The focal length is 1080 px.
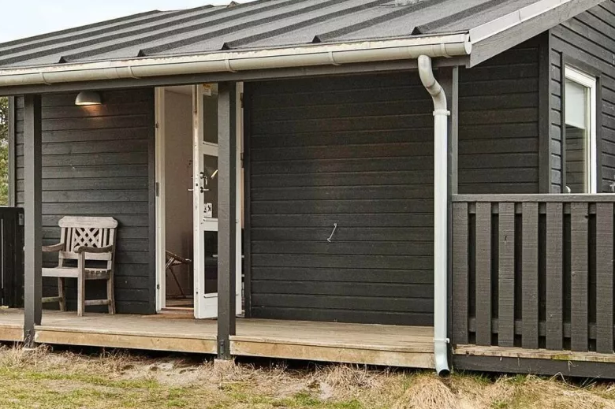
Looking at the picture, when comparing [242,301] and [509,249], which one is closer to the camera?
[509,249]

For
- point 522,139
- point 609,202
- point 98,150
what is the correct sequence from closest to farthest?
point 609,202, point 522,139, point 98,150

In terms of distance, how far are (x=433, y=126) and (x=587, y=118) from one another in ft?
3.86

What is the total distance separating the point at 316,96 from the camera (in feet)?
27.5

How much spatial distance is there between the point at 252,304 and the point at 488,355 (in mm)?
2766

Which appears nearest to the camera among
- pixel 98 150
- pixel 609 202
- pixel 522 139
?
pixel 609 202

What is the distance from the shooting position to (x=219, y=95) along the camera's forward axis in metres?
6.90

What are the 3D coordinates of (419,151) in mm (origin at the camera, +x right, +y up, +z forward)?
(819, 390, 8053)

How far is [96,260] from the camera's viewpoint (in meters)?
9.04

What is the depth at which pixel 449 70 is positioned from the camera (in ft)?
20.5

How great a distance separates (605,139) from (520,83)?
1.16 meters

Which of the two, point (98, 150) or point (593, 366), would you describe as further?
point (98, 150)

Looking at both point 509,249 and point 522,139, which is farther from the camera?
point 522,139

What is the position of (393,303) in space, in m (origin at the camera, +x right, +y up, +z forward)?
(0.63, -0.73, 8.15)

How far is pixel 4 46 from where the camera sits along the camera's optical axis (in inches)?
368

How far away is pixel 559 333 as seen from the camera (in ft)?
20.1

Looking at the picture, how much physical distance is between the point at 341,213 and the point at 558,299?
2.49 metres

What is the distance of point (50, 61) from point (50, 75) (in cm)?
18

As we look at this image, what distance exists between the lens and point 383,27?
660 cm

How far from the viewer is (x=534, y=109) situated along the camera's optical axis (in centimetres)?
761

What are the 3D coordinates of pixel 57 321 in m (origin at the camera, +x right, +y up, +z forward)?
(-1.91, -0.89, 8.16)

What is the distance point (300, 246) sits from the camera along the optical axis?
27.8 feet

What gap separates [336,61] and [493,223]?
4.21ft
